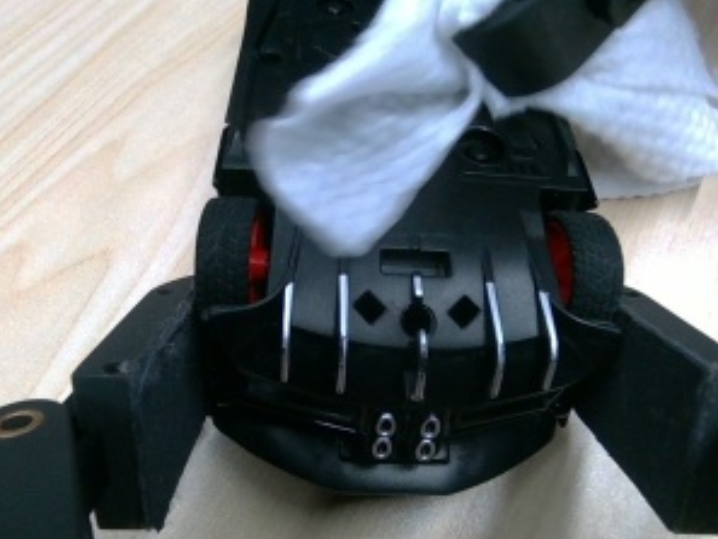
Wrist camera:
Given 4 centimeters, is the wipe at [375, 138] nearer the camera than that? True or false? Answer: false
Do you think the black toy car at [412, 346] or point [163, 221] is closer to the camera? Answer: Pretty sure it's the black toy car at [412, 346].
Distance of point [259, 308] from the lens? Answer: Maybe 7.3 centimeters.
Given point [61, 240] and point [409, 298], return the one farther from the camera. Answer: Point [61, 240] is the farther one.
